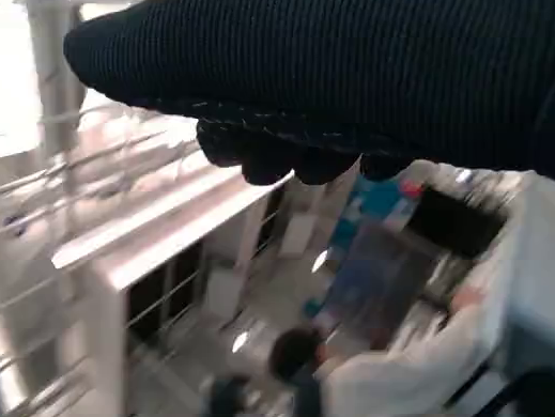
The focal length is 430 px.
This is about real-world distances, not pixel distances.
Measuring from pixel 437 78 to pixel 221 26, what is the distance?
0.03 meters

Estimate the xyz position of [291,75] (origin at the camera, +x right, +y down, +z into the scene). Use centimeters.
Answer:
(0.2, -1.8, 6.1)

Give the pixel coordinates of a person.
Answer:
(396, 396)

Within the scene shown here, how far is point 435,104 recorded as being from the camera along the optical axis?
0.06 m

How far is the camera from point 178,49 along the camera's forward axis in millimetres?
66

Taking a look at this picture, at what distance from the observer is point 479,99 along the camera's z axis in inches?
2.09

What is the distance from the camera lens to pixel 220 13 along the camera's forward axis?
0.204ft

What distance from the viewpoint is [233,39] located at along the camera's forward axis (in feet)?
0.20

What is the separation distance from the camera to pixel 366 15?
56 millimetres

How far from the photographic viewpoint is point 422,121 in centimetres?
5.7

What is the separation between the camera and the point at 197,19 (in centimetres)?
6.4

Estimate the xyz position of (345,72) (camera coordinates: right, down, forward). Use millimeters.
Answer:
(9, -18, 58)

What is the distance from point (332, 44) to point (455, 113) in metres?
0.02
